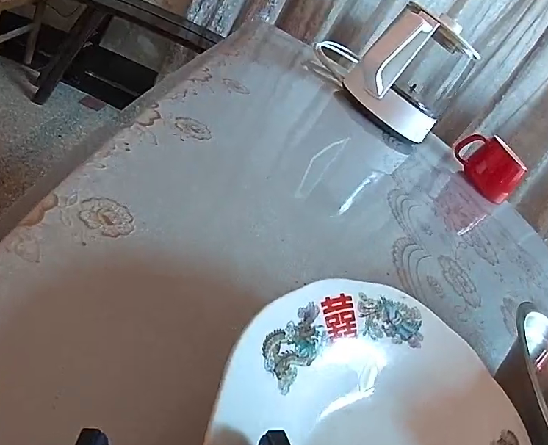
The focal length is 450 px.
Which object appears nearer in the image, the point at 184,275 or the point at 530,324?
the point at 184,275

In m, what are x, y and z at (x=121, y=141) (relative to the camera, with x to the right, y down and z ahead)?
(-0.084, -0.049, 0.246)

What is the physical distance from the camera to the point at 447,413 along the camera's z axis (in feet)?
0.653

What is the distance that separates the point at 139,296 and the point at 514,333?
367mm

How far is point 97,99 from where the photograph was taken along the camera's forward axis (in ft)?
5.997

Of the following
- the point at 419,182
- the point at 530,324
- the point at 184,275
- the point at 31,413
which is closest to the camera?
the point at 31,413

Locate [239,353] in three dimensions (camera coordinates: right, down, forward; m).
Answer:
(-0.010, 0.039, 0.130)

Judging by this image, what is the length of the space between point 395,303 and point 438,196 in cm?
34.5

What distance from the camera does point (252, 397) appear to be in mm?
125

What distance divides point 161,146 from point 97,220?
8.6 centimetres

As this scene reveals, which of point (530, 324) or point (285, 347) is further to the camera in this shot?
point (530, 324)

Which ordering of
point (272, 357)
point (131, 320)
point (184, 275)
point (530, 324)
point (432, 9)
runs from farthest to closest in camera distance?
1. point (432, 9)
2. point (530, 324)
3. point (184, 275)
4. point (131, 320)
5. point (272, 357)

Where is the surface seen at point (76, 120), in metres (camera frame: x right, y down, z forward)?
(-0.748, -0.431, 1.640)

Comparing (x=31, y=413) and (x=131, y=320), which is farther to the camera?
(x=131, y=320)

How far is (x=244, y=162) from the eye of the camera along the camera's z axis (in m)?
0.301

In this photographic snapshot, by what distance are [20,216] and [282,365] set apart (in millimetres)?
123

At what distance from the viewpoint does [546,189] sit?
1.675 m

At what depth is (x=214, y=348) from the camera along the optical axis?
175 mm

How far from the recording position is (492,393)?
209 mm

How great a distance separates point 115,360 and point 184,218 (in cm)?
9.4

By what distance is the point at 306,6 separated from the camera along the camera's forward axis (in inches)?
65.90

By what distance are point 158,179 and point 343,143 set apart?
25.0 cm

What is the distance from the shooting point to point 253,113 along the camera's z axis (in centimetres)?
37.6
